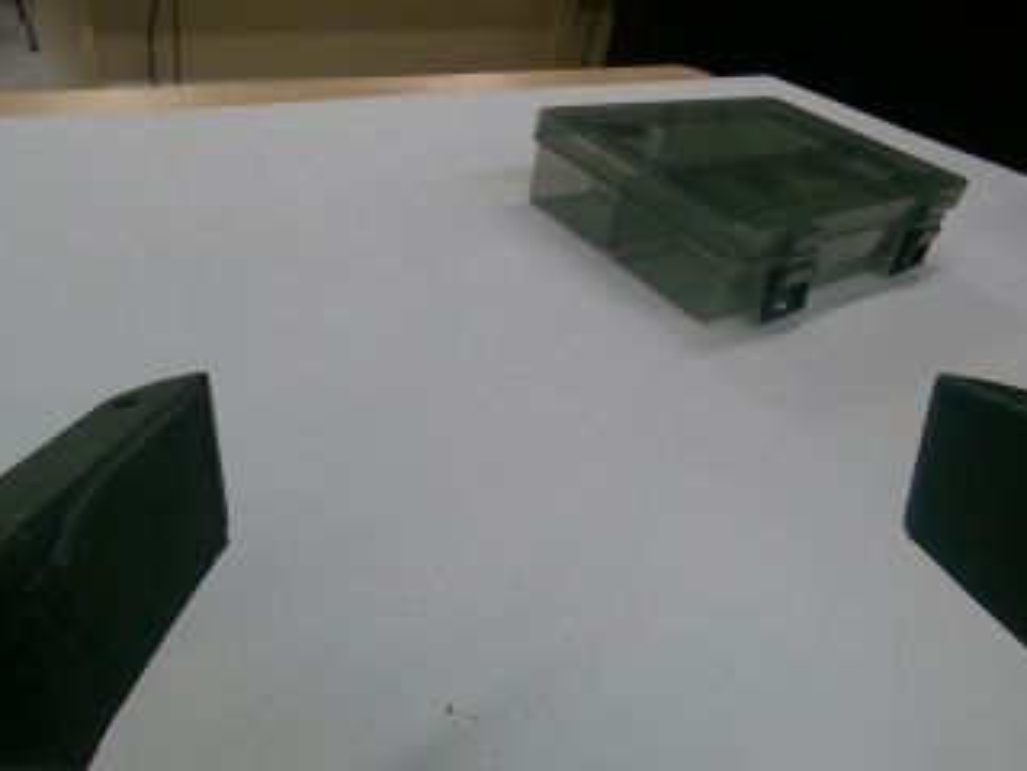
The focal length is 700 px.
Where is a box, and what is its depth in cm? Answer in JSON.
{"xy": [749, 203], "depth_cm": 28.8}
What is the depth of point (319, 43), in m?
1.503
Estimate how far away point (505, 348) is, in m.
0.257
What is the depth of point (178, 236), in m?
0.284
